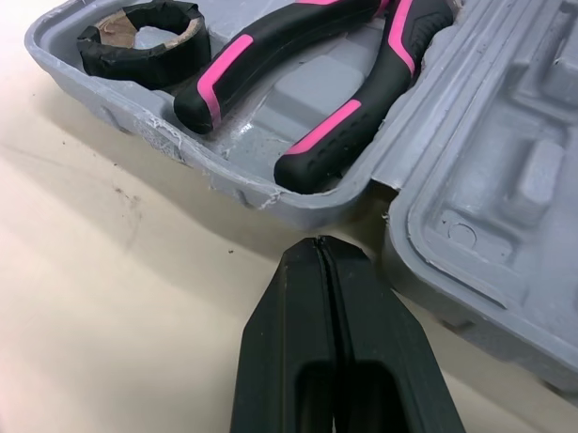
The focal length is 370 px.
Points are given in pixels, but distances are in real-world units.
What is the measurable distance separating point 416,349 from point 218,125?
83mm

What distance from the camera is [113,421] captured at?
8.4cm

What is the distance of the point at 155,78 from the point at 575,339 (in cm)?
13.5

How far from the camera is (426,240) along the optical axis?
0.080 metres

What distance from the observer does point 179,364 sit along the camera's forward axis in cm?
9.1

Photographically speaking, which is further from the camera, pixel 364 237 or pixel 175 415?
pixel 364 237

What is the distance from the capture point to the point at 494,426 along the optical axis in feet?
0.268

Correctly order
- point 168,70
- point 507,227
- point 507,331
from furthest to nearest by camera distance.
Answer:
point 168,70, point 507,227, point 507,331

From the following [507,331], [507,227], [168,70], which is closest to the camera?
[507,331]

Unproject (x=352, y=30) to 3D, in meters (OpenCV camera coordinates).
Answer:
(0.025, -0.075, 0.147)

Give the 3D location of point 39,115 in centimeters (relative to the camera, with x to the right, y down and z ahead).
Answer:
(-9.6, -3.9, 14.0)

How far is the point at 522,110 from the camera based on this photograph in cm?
11.5

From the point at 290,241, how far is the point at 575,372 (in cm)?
6.9

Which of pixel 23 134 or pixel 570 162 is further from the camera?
pixel 23 134

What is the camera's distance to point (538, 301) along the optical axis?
0.088m

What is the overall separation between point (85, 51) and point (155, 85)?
2.5 centimetres

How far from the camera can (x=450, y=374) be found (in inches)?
3.44

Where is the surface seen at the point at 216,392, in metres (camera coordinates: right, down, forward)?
(-0.017, 0.042, 0.087)

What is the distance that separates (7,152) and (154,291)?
8.3 centimetres

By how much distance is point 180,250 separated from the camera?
0.107 m

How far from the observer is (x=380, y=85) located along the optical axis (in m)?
0.111

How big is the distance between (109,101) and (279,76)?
0.057 meters

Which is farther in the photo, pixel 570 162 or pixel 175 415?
pixel 570 162
